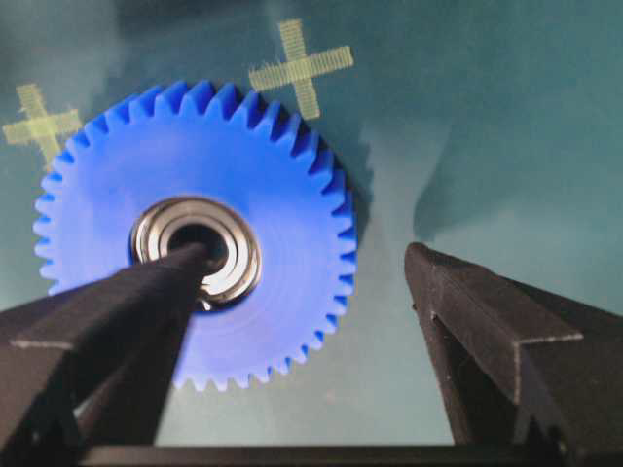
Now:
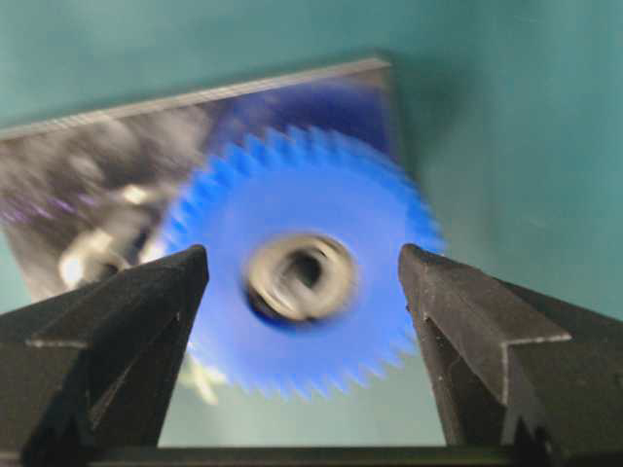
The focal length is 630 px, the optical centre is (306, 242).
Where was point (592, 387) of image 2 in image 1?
on the gripper
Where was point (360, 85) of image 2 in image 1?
out of view
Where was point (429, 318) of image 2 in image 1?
on the gripper
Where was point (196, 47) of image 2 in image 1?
out of view
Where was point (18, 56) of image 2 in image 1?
out of view
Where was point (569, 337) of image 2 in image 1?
on the gripper
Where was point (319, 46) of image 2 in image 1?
out of view
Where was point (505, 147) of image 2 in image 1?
out of view
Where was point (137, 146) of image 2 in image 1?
out of view
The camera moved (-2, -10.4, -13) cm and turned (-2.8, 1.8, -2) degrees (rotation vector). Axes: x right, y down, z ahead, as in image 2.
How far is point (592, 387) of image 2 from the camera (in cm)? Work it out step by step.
Same point in image 1: it moves with the camera, so can't triangulate
Depth by eye ≈ 7.8 cm
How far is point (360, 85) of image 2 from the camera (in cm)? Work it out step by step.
Same point in image 1: out of view, so can't triangulate
Depth by eye ≈ 20.2 cm
